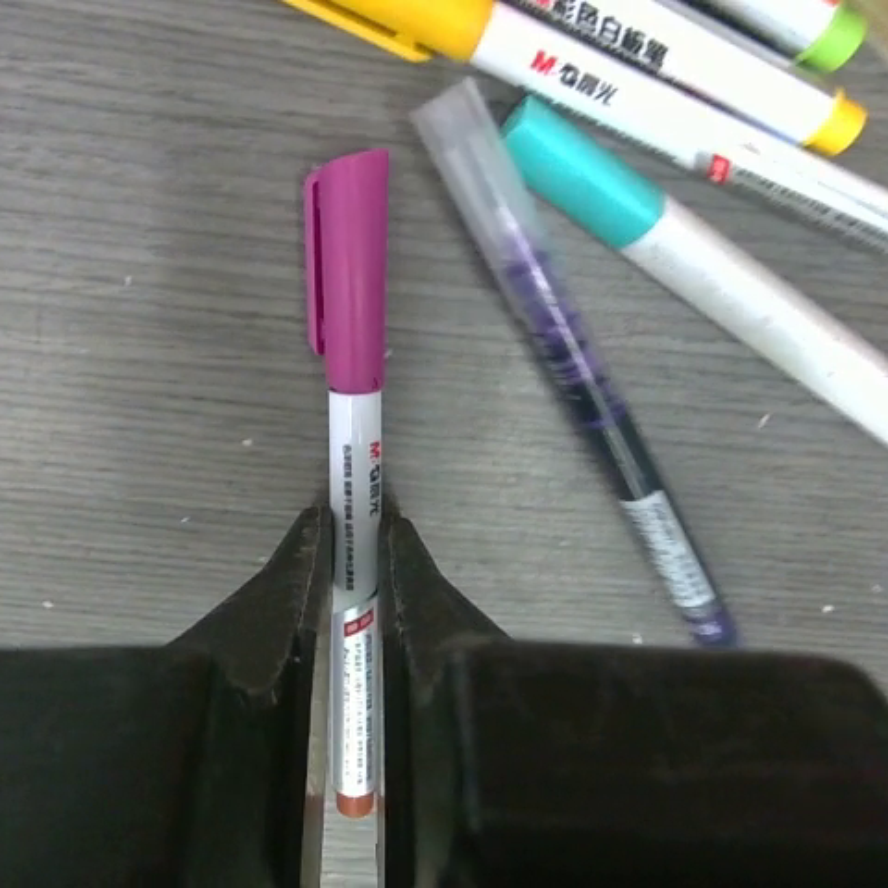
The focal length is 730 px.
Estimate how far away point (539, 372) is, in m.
0.144
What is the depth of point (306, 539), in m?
0.124
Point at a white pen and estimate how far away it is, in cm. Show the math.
Location: (567, 167)
Edges: (714, 318), (756, 262)
Span in pixels = sqrt((756 - 714)^2 + (318 - 262)^2) = 70 px
Physical span ≈ 1.2 cm
Depth = focal length * physical span / span in pixels = 730 * 1.2 / 70 = 12.5 cm
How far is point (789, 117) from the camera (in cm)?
12.2
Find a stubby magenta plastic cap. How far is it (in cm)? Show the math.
Location: (345, 189)
Edges: (341, 393), (347, 156)
Span in pixels = sqrt((347 - 341)^2 + (393 - 156)^2) = 237 px
Physical span ≈ 4.0 cm
Depth = focal length * physical span / span in pixels = 730 * 4.0 / 237 = 12.3 cm
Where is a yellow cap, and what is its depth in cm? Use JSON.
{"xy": [842, 128], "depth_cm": 12.4}
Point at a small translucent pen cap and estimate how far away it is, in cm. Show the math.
Location: (456, 124)
Edges: (441, 95), (521, 256)
Span in pixels = sqrt((521 - 441)^2 + (256 - 95)^2) = 180 px
Physical span ≈ 3.0 cm
Depth = focal length * physical span / span in pixels = 730 * 3.0 / 180 = 12.2 cm
